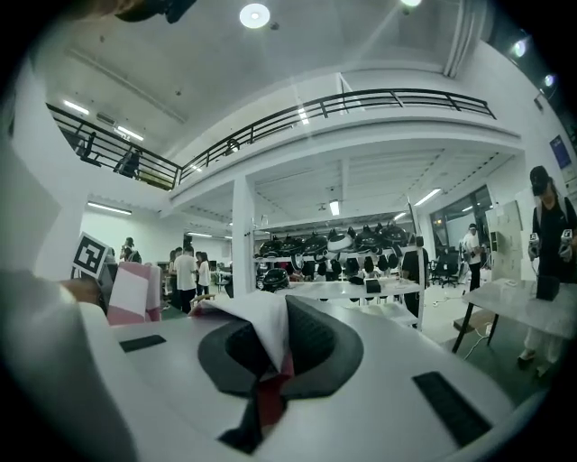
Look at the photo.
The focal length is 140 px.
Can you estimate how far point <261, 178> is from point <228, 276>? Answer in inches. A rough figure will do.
The distance is about 208 in.
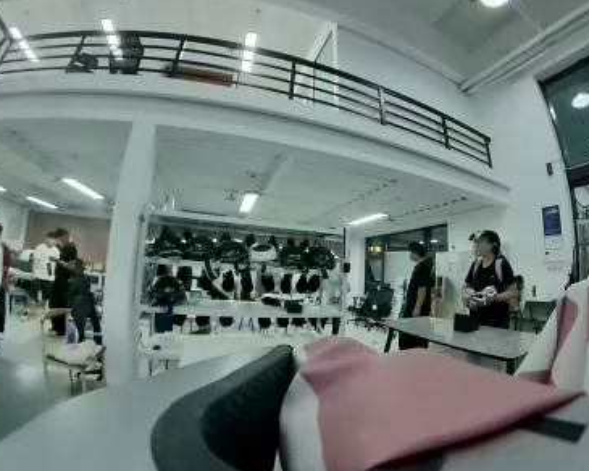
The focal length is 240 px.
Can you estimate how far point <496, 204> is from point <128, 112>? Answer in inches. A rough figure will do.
The distance is about 210 in.
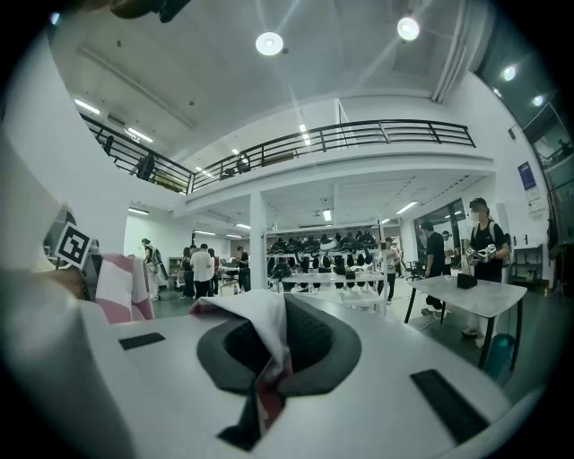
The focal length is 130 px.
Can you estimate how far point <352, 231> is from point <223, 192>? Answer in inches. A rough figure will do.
The distance is about 113 in.
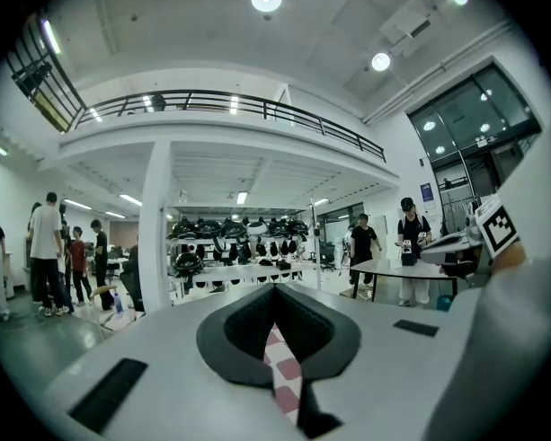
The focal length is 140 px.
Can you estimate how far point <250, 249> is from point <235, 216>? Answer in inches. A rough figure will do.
The distance is about 24 in.
